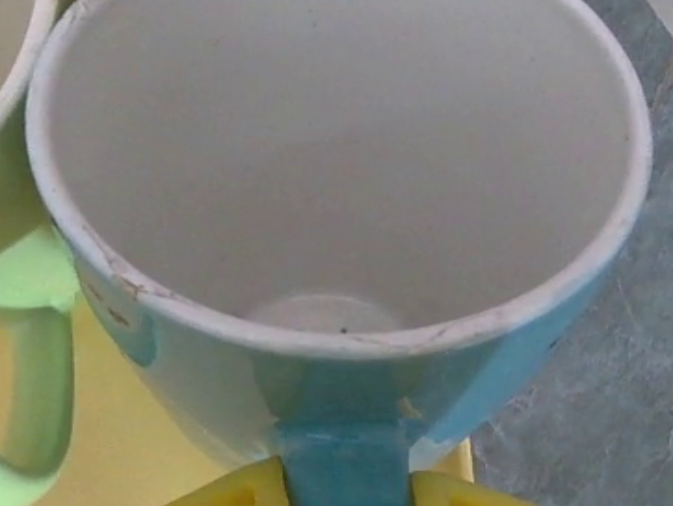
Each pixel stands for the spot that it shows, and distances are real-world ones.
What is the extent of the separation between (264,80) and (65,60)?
0.040 meters

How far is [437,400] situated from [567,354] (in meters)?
0.127

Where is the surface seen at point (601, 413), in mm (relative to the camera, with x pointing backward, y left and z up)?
(-198, -73, -44)

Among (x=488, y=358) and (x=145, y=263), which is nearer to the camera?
(x=488, y=358)

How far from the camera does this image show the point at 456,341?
0.247 feet

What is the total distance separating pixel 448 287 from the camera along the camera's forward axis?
144mm

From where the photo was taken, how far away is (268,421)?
0.287ft

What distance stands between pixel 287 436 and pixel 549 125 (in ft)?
0.208

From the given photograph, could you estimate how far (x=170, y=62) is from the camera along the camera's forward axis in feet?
0.380

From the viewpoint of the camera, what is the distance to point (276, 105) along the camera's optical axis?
0.436 feet

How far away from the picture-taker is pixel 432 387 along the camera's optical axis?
8.2 centimetres

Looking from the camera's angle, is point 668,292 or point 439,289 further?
point 668,292

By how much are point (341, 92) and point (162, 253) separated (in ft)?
0.142

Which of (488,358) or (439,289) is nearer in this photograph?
(488,358)

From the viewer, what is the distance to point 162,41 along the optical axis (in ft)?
0.372

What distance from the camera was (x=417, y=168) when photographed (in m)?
0.138

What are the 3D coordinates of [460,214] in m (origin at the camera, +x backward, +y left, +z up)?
(-0.136, -0.023, 0.007)

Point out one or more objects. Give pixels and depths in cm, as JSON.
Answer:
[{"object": "light blue mug", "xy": [326, 149], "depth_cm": 14.1}]
